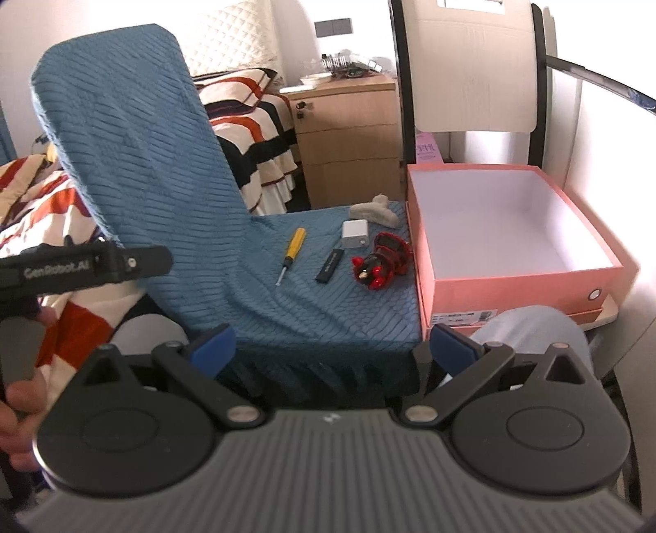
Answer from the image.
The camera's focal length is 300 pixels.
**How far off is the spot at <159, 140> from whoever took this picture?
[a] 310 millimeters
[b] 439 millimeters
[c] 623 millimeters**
[b] 439 millimeters

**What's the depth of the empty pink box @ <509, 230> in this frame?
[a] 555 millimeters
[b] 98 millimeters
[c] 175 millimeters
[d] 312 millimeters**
[a] 555 millimeters

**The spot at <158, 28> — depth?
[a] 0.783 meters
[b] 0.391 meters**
[b] 0.391 meters

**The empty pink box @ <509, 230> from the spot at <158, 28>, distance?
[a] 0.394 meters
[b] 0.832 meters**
[b] 0.832 meters

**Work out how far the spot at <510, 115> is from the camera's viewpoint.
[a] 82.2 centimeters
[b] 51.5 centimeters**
[b] 51.5 centimeters

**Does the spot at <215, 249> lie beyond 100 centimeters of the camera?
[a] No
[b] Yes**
[a] No

